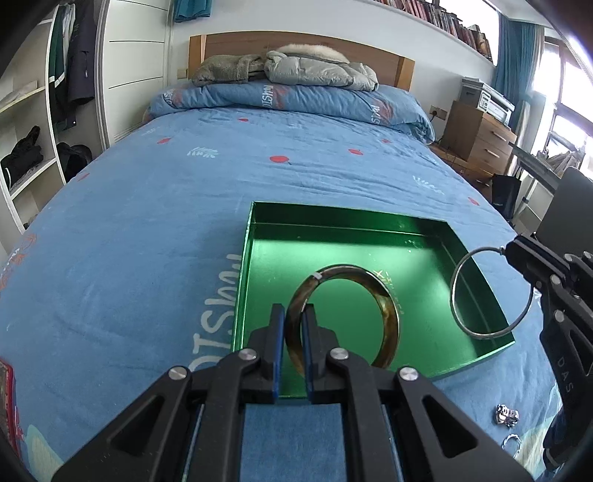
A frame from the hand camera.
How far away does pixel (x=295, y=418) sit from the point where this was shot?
Looks like 13.6 cm.
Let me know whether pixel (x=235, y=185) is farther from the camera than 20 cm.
Yes.
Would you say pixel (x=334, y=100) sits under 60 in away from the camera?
Yes.
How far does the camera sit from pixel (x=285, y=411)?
Roughly 14.0 cm.
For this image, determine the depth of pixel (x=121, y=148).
Roughly 52.5 cm.
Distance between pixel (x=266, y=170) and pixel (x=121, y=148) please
55.0 cm
